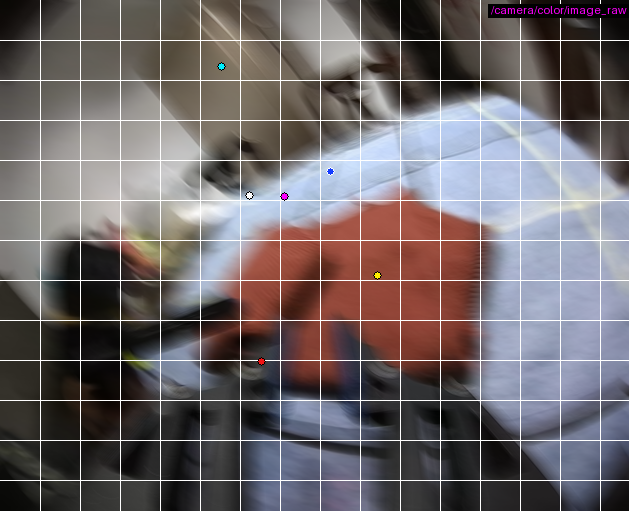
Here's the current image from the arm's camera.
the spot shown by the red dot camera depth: 3.4 inches
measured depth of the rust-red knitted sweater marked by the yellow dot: 7.2 inches
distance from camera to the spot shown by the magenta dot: 18.3 inches
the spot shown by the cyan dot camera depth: 33.1 inches
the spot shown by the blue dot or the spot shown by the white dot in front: the spot shown by the blue dot
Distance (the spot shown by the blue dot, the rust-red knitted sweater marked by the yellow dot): 11.5 inches
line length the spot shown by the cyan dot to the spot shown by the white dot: 34.9 inches
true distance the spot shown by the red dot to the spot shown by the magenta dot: 16.5 inches
